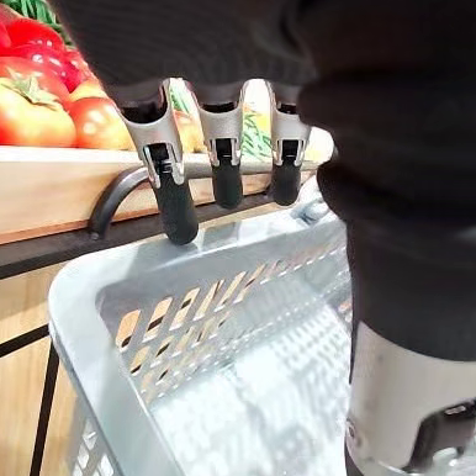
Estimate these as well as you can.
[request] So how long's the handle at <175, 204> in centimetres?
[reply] approx. 2.9 cm
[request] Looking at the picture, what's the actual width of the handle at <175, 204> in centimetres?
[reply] approx. 1.3 cm
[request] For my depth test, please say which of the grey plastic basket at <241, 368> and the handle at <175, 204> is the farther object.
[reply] the grey plastic basket
